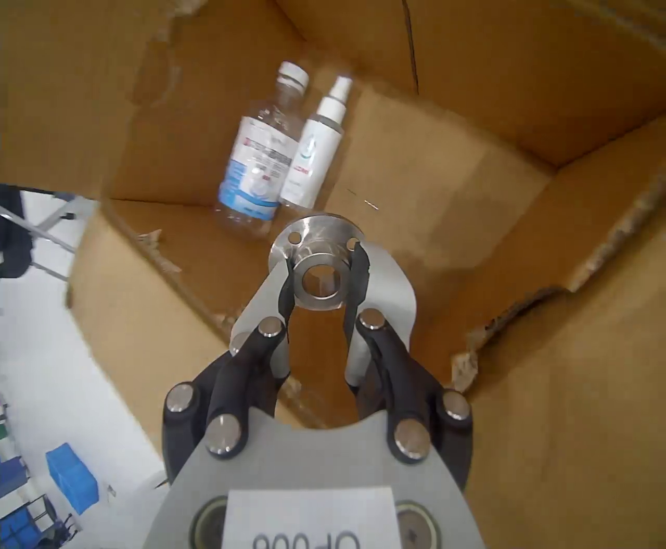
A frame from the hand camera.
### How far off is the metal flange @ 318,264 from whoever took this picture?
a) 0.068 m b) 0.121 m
b)

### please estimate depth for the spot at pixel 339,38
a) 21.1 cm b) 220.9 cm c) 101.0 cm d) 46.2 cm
a)

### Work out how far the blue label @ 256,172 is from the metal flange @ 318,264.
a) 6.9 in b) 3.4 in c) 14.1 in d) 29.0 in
a)

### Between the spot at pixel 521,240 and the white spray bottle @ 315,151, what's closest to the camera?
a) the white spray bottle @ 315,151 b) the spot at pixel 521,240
b)

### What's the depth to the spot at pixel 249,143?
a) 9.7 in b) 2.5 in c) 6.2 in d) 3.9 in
a)

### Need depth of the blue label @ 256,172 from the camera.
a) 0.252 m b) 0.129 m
a)

